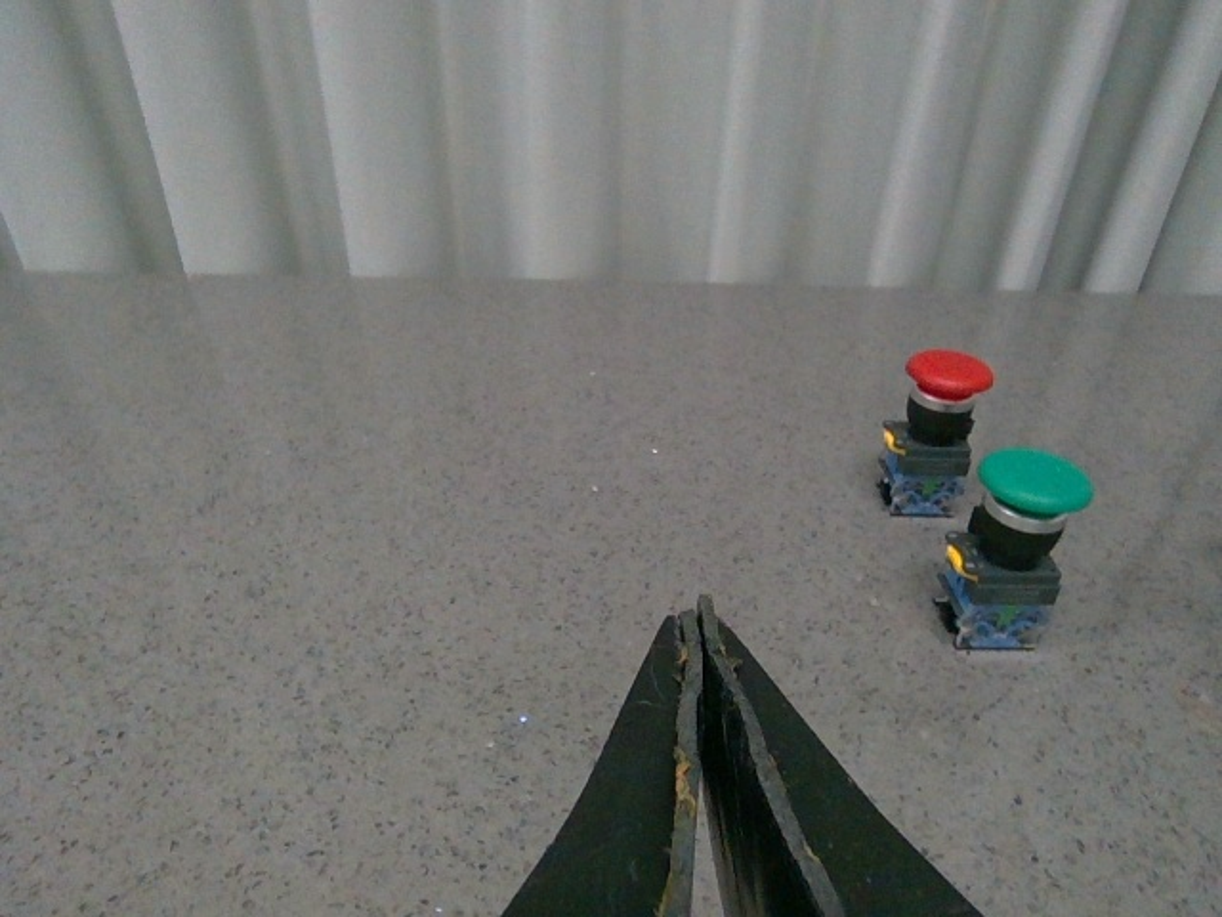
> Suppose the image is mirrored across its vertical midline. Is the green button near (1041,486) then left or right of centre?
left
> With sorted(objs, key=lambda o: o.x), would the red button near (948,373) appear after or before a detection at the image's centre column?
after
